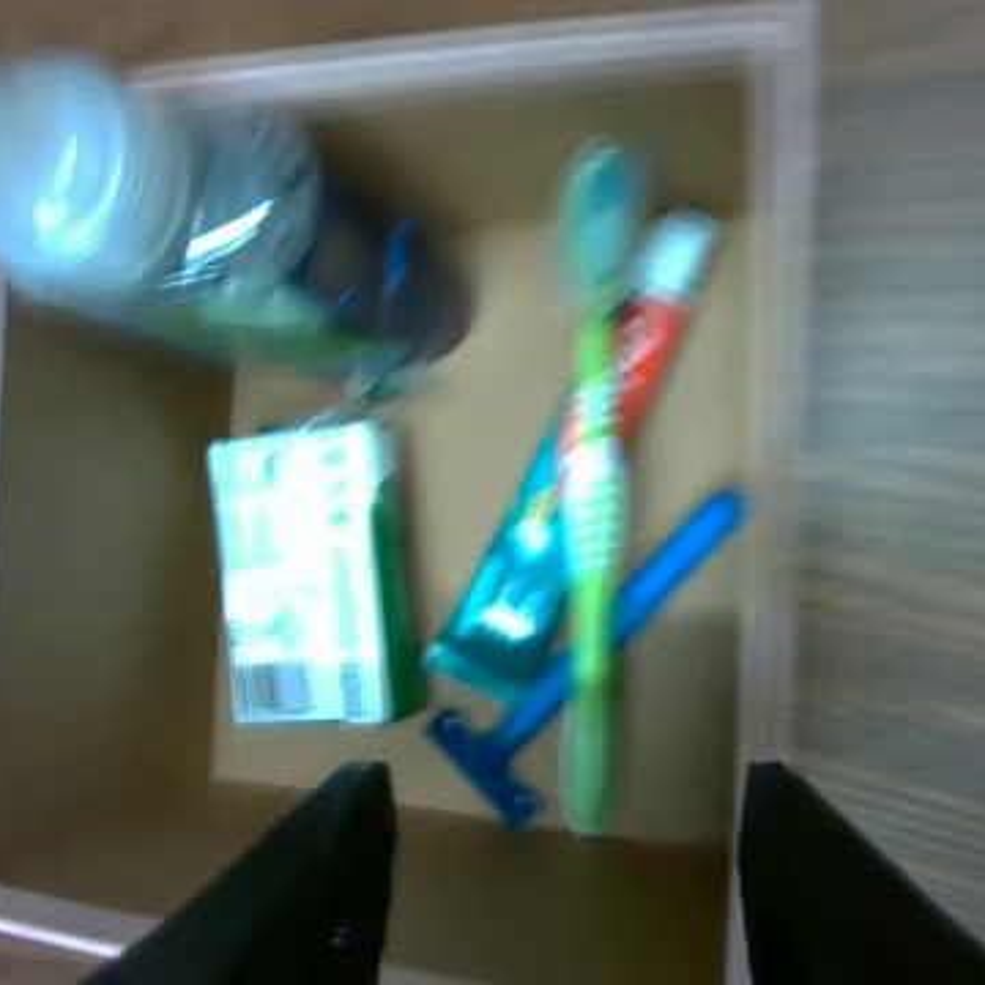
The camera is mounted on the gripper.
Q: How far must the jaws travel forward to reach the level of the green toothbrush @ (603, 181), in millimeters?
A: About 135 mm
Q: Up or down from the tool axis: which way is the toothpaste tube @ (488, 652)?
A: Down
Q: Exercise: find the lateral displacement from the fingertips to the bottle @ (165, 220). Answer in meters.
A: Left 0.077 m
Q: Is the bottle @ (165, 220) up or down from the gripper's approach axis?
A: Up
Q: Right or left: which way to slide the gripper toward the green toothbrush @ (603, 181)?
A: Right
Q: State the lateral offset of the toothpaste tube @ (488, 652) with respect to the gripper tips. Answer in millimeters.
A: Left 19 mm
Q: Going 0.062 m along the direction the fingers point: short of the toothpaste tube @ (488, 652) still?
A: Yes
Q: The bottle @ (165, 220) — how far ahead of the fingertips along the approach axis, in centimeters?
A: About 11.0 cm
